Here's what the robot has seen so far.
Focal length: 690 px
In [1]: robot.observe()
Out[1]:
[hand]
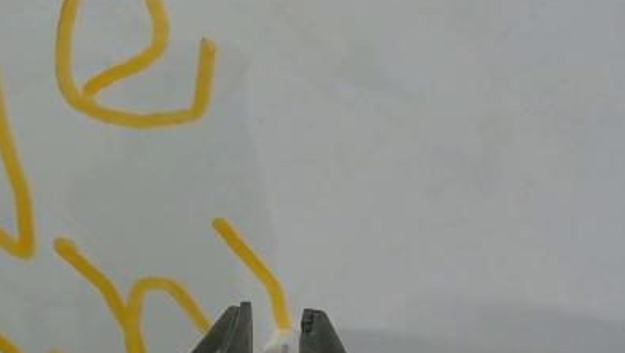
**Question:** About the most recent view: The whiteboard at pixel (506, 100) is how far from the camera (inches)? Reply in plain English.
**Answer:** The estimated depth of the whiteboard at pixel (506, 100) from the camera is 7.5 inches.

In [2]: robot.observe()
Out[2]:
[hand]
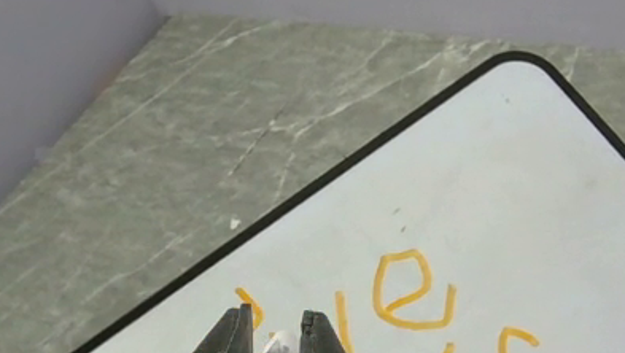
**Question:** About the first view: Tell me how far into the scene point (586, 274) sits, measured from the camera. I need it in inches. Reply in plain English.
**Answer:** In camera coordinates, point (586, 274) has a depth of 8.0 inches.

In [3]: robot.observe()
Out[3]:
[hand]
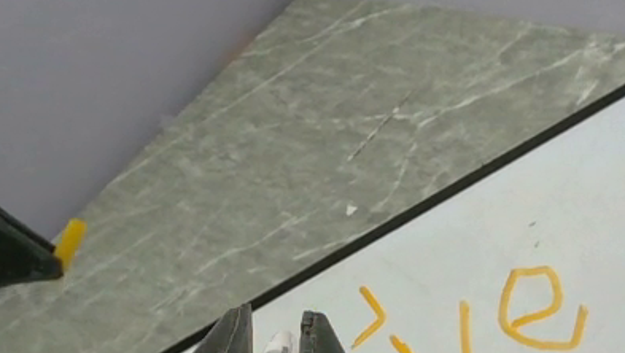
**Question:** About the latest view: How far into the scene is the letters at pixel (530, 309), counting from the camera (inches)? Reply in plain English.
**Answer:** The letters at pixel (530, 309) sits 12.9 inches from the camera.

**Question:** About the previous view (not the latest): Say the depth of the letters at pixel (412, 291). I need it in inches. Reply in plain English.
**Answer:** From where the picture was taken, the letters at pixel (412, 291) is about 13.3 inches away.

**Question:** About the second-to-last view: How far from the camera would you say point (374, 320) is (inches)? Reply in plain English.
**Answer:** Measured from the camera, point (374, 320) is 13.1 inches away.

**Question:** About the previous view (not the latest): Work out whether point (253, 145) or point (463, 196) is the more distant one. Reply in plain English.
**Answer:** Between point (253, 145) and point (463, 196), the one lying at greater depth is point (253, 145).

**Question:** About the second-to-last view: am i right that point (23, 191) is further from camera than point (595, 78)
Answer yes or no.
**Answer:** Yes

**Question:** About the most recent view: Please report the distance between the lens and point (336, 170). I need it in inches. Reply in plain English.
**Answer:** The camera is separated from point (336, 170) by 26.5 inches.

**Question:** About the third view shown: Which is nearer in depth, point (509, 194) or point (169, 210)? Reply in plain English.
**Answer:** Measured from the camera, the closer of point (509, 194) and point (169, 210) is point (509, 194).

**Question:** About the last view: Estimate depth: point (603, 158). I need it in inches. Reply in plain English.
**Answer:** Point (603, 158) appears at a camera distance of 13.5 inches.

